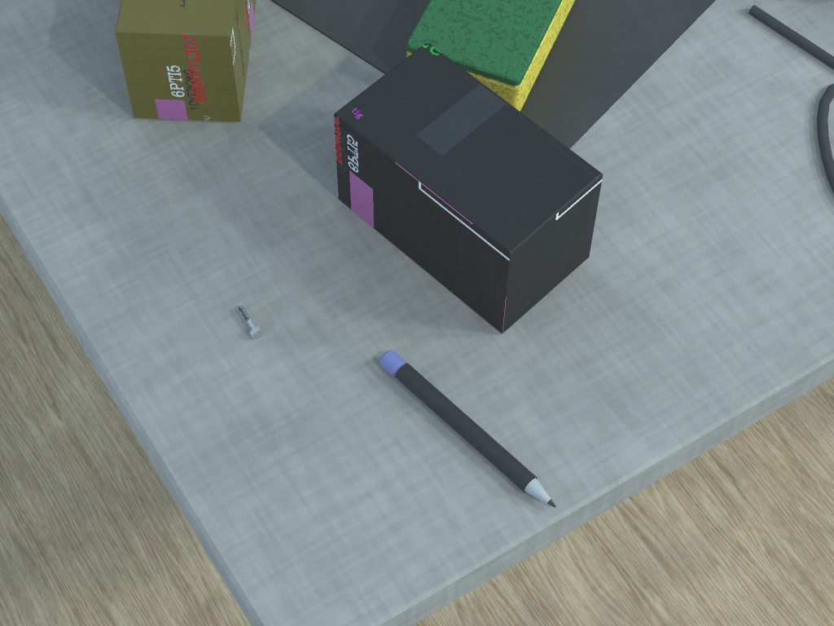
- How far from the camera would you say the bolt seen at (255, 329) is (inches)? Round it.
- 34 in.
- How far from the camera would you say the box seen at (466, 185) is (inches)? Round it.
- 32 in.
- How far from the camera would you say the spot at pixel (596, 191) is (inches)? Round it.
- 33 in.
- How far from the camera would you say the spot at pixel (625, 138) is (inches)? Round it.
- 37 in.
